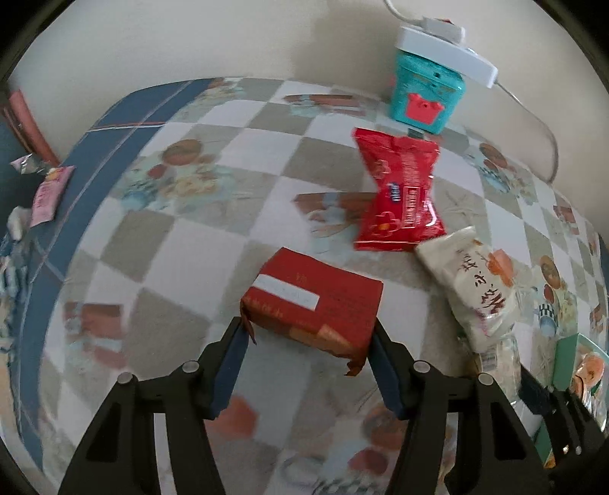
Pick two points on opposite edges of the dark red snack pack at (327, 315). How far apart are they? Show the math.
Actual span ≈ 6.1 cm
Opposite edges: (249, 288), (373, 331)
Apparent span = √((373 - 249)² + (331 - 288)²) = 131 px
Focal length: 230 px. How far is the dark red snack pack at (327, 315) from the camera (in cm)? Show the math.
Depth = focal length · actual span / apparent span = 230 · 6.1 / 131 = 10.7 cm
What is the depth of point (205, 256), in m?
0.154
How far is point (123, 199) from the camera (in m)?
0.177
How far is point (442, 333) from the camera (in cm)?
13.4
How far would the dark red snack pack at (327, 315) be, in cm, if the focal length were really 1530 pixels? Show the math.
Depth = focal length · actual span / apparent span = 1530 · 6.1 / 131 = 71.2 cm
